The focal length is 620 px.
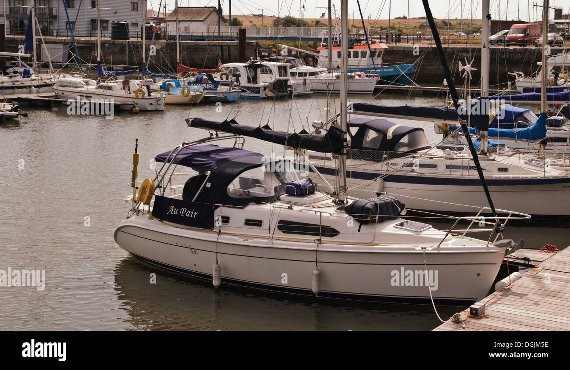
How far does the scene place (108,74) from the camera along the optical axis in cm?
4472

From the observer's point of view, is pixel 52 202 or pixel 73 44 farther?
pixel 73 44

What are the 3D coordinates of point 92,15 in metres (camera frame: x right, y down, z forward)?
(-23.01, -20.26, 74.69)

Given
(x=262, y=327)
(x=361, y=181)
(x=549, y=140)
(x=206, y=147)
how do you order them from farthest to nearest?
(x=549, y=140) > (x=361, y=181) > (x=206, y=147) > (x=262, y=327)

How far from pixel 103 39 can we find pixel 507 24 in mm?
44331

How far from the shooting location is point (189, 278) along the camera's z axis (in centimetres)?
1339

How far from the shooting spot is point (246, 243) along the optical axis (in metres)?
12.1

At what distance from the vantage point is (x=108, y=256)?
49.0 ft

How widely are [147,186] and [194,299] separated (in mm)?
2819

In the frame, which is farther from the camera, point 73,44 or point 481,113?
point 73,44

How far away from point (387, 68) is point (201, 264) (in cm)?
4236

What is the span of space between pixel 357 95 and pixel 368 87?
1233mm

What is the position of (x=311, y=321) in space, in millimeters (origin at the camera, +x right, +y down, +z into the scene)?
(504, 2557, 11664)

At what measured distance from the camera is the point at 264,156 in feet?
44.2

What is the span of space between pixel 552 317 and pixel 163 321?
6.86 metres

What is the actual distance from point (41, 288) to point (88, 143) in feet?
54.0

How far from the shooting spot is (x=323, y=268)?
38.5ft

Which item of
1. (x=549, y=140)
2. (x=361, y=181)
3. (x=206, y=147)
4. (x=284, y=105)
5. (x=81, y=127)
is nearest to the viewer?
(x=206, y=147)

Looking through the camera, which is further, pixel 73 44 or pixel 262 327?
pixel 73 44

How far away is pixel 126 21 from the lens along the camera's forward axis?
74.8 m

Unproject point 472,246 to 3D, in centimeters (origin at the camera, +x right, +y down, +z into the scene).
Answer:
(337, 111, 1124)

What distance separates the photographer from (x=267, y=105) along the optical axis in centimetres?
4359
